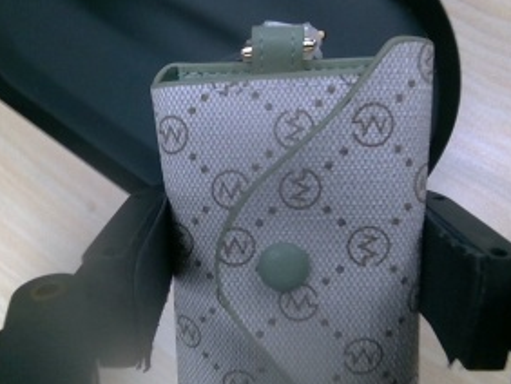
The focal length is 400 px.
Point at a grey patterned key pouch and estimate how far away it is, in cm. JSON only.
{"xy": [294, 133], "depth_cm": 7.6}
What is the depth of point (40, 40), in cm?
23.4
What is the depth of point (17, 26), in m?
0.24
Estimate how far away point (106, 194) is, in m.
0.23
